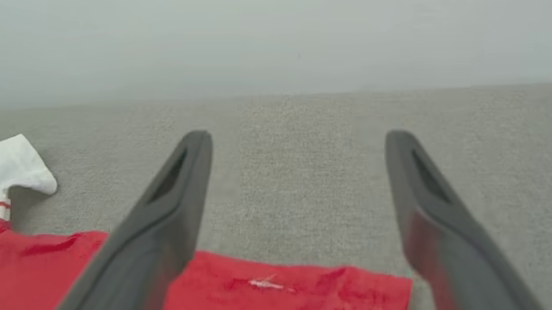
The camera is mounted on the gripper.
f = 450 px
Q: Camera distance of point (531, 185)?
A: Roughly 29.3 cm.
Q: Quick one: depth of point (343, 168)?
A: Roughly 33.4 cm.
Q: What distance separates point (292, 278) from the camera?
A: Roughly 25.8 cm.
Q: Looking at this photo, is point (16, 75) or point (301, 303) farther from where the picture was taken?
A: Point (16, 75).
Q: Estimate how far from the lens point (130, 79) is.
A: Roughly 66.2 cm.
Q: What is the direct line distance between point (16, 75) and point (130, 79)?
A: Roughly 19.1 cm.
